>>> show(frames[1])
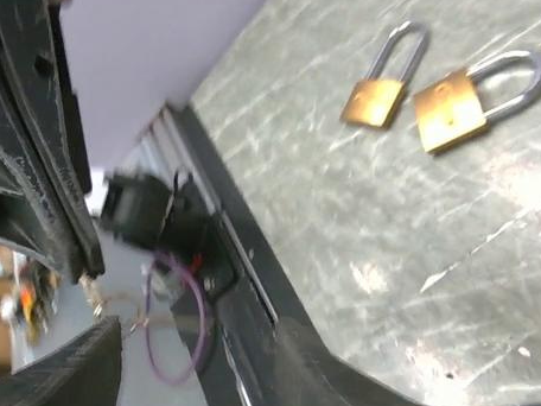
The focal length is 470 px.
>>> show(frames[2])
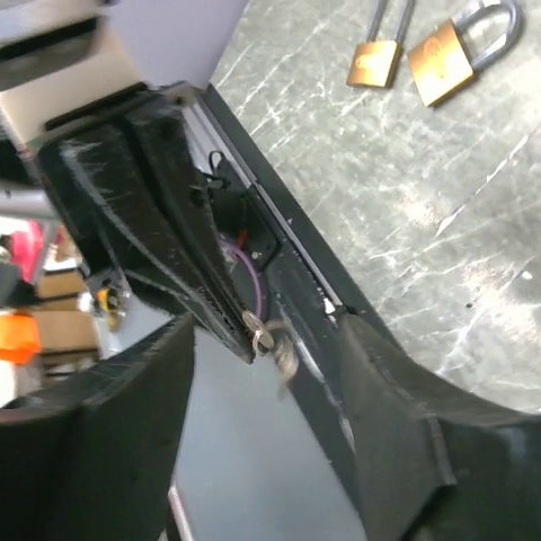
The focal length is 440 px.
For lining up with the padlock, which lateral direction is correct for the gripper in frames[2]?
Right

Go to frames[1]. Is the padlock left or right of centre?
Right

